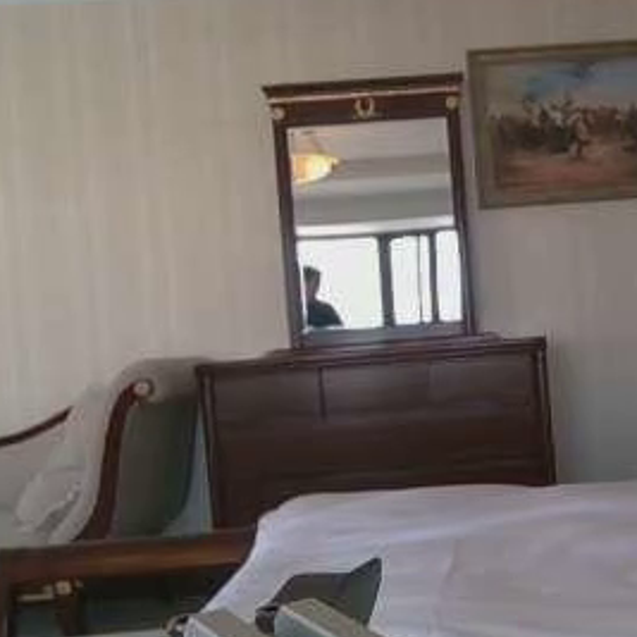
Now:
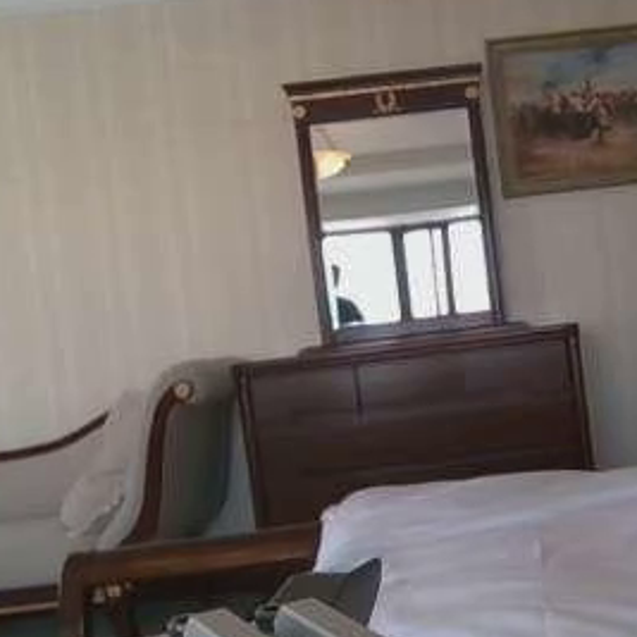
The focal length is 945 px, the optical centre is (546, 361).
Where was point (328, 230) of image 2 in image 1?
[301, 233]
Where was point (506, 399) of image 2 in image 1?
[471, 410]
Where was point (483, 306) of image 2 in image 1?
[455, 316]
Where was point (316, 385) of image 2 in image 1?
[280, 388]
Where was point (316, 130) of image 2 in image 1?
[296, 133]
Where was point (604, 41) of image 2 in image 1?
[586, 57]
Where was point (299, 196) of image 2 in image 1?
[274, 199]
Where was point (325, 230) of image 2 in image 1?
[303, 234]
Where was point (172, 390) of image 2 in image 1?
[132, 387]
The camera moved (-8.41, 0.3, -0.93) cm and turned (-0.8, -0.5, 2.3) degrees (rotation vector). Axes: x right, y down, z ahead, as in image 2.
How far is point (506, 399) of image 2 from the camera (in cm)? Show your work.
In image 1: (471, 410)
Lens distortion: small
Without the rotation = (471, 410) rotated by (0.8, 0.5, -2.3) degrees = (481, 400)
Shift in x = 481 - 506 = -25 px
Pixels from centre = 481 - 546 = -65 px
Depth = (focal length * move right - pixels from centre * move ahead) / shift = (945 * (-8.41) - (-65) * (-0.93)) / (-25) = (-7947.45 - 60.45) / (-25) = -8007.9 / (-25) = 320.3 cm
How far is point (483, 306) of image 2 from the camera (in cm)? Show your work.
In image 1: (455, 316)
Lens distortion: small
Without the rotation = (455, 316) rotated by (0.8, 0.5, -2.3) degrees = (461, 306)
Shift in x = 461 - 483 = -22 px
Pixels from centre = 461 - 546 = -85 px
Depth = (focal length * move right - pixels from centre * move ahead) / shift = (945 * (-8.41) - (-85) * (-0.93)) / (-22) = (-7947.45 - 79.05) / (-22) = -8026.5 / (-22) = 364.8 cm
